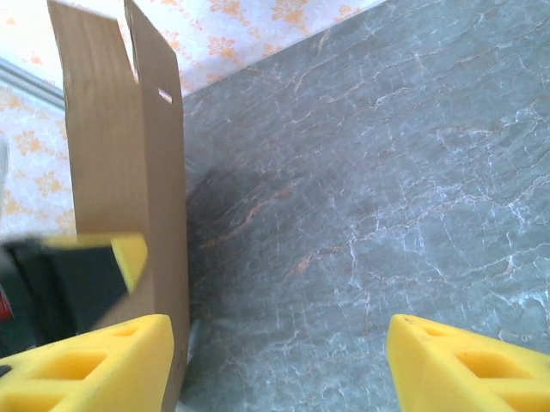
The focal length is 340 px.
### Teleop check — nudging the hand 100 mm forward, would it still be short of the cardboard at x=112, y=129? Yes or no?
Yes.

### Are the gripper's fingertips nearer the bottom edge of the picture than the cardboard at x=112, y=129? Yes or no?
Yes.

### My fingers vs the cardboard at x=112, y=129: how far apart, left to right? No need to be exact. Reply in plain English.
112 mm to the left, roughly.

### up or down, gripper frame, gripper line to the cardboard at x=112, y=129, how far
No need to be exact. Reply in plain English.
19 mm up in the tool frame.

